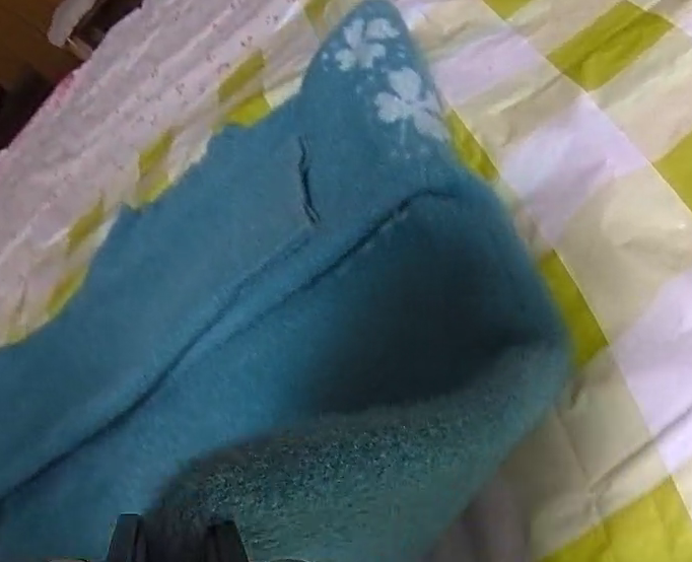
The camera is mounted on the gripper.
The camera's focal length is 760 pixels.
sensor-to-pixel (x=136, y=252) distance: 526 mm
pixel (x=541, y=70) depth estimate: 364 mm
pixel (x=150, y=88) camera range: 881 mm
